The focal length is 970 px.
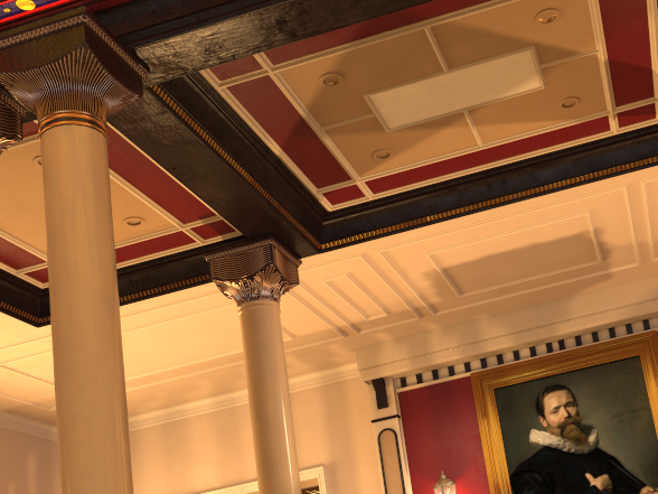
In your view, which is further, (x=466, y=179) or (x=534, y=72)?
(x=466, y=179)

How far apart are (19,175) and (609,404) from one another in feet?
24.9

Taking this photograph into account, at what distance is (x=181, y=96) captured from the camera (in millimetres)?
7068

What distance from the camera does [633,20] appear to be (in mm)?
7005

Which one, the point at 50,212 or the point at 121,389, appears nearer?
the point at 121,389

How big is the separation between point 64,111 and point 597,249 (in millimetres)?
6824

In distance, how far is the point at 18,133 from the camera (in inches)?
259

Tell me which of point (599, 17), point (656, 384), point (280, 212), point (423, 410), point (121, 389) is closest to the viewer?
point (121, 389)

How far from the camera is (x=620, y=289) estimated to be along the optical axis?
40.1 ft

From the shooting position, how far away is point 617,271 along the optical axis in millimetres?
11809

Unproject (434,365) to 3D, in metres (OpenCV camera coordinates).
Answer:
(1.42, 1.58, 12.99)

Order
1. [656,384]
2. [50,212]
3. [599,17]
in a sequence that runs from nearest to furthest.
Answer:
[50,212] → [599,17] → [656,384]

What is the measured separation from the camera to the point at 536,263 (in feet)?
36.9

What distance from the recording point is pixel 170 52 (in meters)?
6.36

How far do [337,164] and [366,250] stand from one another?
2087 mm

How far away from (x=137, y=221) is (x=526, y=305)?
18.2 ft

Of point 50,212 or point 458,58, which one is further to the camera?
point 458,58

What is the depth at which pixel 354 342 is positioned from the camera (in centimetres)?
1299

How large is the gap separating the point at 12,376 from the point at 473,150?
6945 mm

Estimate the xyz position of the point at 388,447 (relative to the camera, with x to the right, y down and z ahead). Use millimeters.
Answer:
(811, 2665, 12882)

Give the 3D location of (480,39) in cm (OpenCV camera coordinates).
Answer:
(105, -144, 705)

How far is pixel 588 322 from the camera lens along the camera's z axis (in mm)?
12233

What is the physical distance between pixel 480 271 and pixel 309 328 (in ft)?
7.72
